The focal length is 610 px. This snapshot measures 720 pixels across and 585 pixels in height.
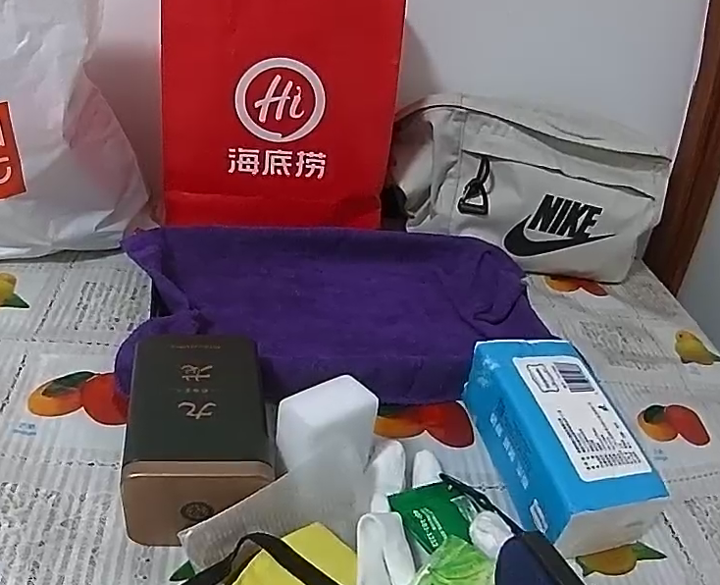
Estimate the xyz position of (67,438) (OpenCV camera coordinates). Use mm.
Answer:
(-193, 95, 357)

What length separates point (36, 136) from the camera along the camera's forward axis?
44.4 cm

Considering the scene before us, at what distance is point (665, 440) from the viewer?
46.8 cm

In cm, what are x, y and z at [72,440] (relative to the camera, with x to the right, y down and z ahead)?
(-18.8, 9.6, 35.7)

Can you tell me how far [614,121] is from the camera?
75.9 cm

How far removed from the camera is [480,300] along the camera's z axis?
0.58 metres

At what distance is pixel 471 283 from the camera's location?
0.60 meters

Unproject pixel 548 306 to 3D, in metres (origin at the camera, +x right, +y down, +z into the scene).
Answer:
(0.203, 0.011, 0.624)

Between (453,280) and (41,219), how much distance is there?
1.320 ft

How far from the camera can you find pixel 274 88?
1.796 feet

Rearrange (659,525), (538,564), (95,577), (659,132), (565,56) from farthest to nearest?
(659,132) > (565,56) > (659,525) > (95,577) > (538,564)

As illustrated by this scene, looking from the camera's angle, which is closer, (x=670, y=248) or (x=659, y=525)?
(x=659, y=525)

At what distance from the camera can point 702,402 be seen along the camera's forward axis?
1.735 ft

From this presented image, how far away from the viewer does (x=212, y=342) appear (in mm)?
373

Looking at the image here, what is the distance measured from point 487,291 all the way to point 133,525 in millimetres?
399

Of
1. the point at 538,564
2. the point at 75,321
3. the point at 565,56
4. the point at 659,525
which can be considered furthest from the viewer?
the point at 565,56

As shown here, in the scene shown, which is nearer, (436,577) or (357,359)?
(436,577)

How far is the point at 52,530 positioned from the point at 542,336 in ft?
1.37

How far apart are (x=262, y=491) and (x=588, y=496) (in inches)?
7.49

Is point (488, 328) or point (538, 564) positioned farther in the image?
point (488, 328)

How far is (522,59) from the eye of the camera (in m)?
0.70

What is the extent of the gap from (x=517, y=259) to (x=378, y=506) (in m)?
0.40

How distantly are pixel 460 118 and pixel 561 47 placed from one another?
0.23 meters
